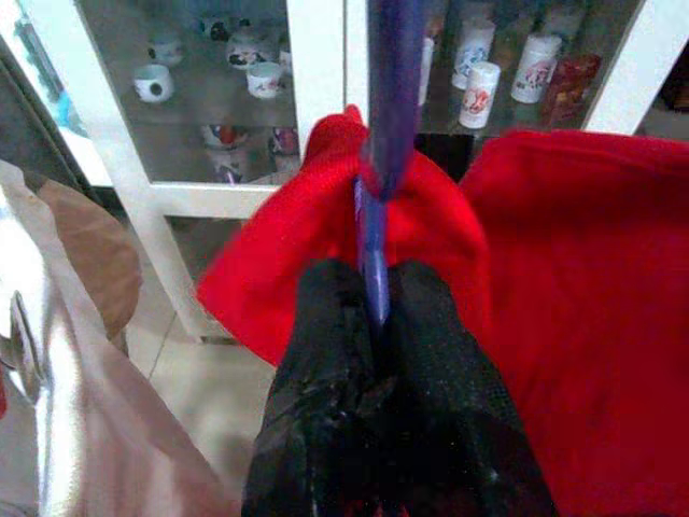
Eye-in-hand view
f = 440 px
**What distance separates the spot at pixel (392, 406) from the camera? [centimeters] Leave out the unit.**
6.5

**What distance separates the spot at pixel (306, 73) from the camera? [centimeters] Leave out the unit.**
52.4

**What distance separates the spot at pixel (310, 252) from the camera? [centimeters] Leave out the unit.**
11.4

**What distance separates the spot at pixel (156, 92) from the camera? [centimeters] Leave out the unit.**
69.2

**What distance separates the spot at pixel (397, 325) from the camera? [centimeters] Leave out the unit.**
7.3

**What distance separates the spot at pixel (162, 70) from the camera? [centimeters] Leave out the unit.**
71.0

